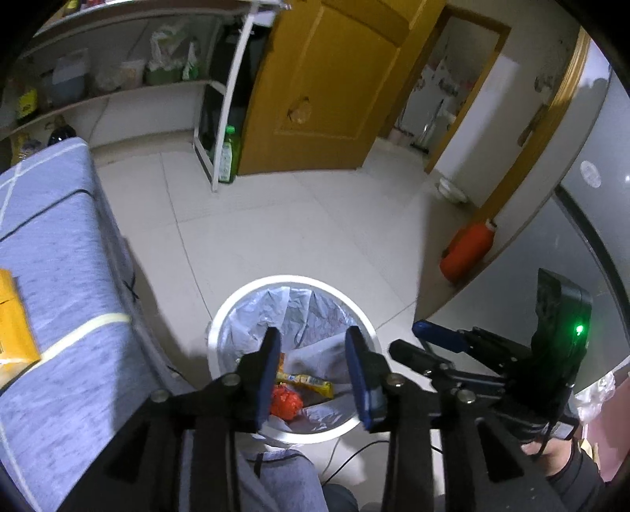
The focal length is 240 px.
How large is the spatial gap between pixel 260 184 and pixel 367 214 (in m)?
0.502

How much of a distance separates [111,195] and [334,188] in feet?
3.349

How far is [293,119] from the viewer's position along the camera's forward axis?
0.872 m

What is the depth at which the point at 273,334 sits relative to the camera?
118 mm

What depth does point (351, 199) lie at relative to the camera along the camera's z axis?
3.700ft

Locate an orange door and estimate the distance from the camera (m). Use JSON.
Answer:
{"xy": [326, 91], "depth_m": 0.825}

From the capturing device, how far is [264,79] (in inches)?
25.50

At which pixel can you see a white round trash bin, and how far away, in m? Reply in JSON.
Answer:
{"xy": [252, 299], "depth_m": 0.343}

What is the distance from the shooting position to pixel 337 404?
1.022 feet

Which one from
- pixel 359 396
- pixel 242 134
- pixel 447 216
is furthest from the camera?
pixel 447 216

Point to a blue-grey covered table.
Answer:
(59,275)

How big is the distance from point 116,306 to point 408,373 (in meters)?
0.706

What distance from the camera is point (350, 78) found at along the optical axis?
2.664 ft

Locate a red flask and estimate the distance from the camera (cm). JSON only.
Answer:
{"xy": [468, 252], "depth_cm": 84.8}

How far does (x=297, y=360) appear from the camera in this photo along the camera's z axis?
42.7 centimetres

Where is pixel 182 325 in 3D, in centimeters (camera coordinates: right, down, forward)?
(-31.1, 13.4, 51.3)

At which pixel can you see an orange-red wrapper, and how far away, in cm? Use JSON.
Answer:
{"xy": [287, 401], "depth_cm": 33.3}

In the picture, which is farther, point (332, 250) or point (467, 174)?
point (467, 174)

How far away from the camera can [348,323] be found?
0.376 meters

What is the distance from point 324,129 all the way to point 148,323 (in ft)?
3.450

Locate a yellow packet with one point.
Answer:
(12, 319)

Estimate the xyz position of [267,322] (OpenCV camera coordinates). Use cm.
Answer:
(-7.5, 8.9, 39.7)

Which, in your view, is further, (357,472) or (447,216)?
(447,216)
